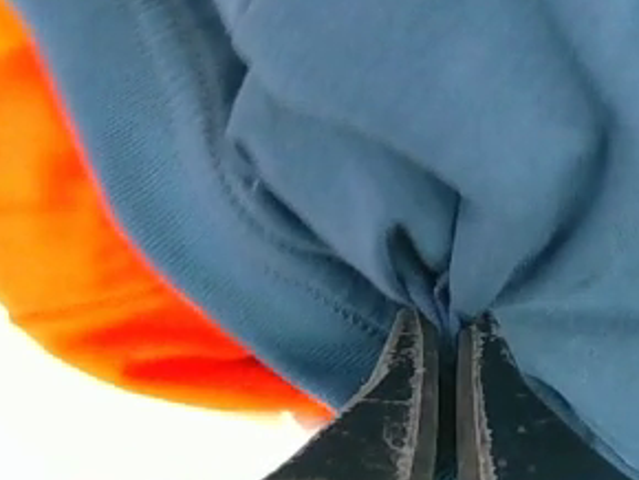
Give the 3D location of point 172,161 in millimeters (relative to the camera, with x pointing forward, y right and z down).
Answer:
(149, -24, -13)

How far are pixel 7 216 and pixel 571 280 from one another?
0.102 metres

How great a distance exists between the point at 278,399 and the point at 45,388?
140 millimetres

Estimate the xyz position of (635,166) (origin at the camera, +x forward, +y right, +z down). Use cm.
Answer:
(12.4, 4.8, -1.1)

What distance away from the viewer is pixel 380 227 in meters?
0.134

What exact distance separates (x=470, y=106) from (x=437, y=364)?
39 millimetres

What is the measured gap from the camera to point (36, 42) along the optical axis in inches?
6.17

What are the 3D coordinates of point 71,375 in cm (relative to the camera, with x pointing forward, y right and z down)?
(27.6, -7.3, 4.1)

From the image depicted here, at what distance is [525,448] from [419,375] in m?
0.026

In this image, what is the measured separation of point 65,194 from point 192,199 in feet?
0.098

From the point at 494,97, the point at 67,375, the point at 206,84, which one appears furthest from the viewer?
the point at 67,375

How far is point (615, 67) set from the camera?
0.404 ft

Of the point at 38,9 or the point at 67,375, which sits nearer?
the point at 38,9

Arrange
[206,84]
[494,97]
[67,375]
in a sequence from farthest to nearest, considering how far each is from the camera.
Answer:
1. [67,375]
2. [206,84]
3. [494,97]

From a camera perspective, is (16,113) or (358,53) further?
(16,113)

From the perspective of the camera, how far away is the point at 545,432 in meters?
0.089

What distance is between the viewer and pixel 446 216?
13.2 cm

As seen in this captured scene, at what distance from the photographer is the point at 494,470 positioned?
8.0 cm

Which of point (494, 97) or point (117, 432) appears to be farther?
point (117, 432)

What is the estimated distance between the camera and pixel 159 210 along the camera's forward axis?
0.149 metres

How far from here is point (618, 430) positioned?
14.4cm

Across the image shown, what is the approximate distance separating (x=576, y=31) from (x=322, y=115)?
0.041 metres

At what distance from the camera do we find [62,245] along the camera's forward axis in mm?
165
